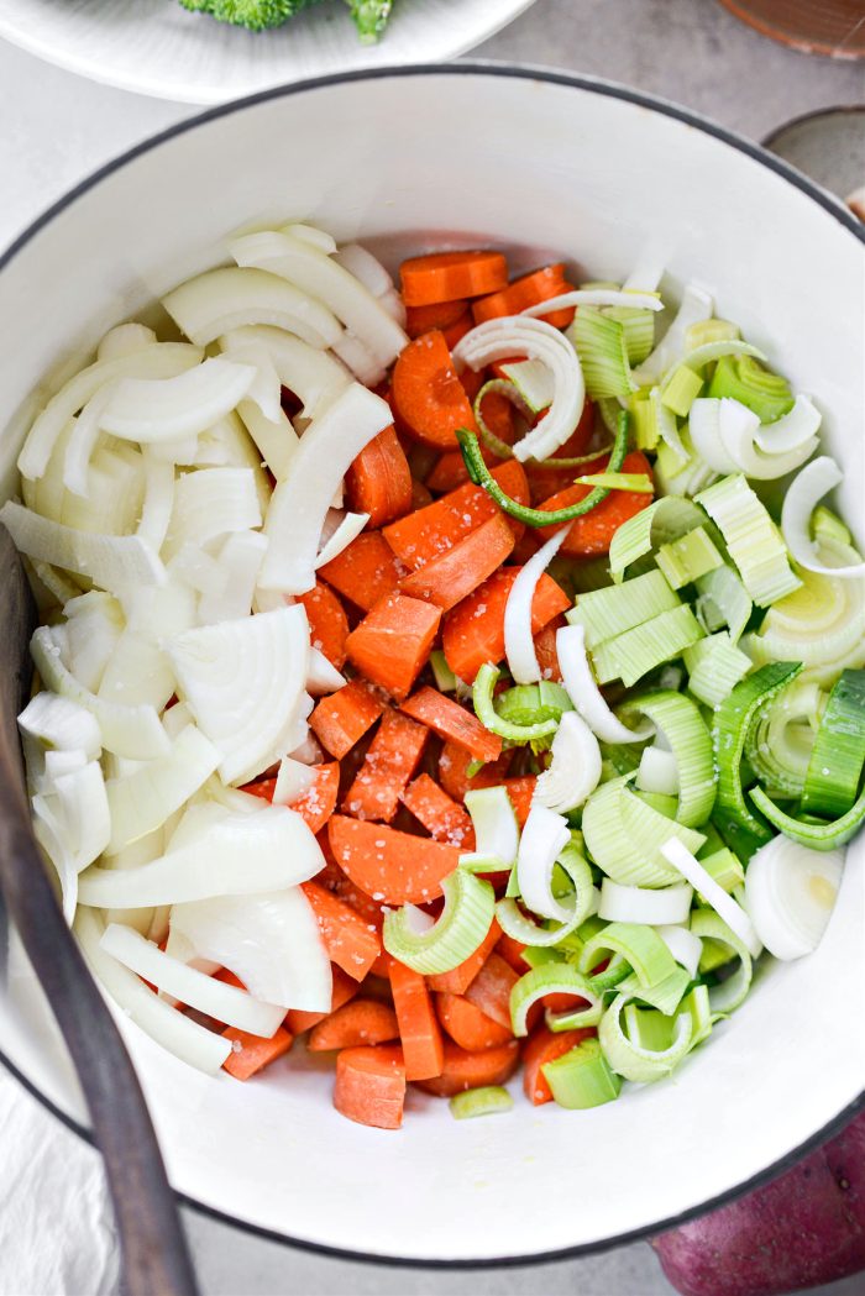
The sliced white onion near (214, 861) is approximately 2.0cm in width.
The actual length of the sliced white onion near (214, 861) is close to 6.0cm.
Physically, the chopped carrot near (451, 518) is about 4.0cm in length.
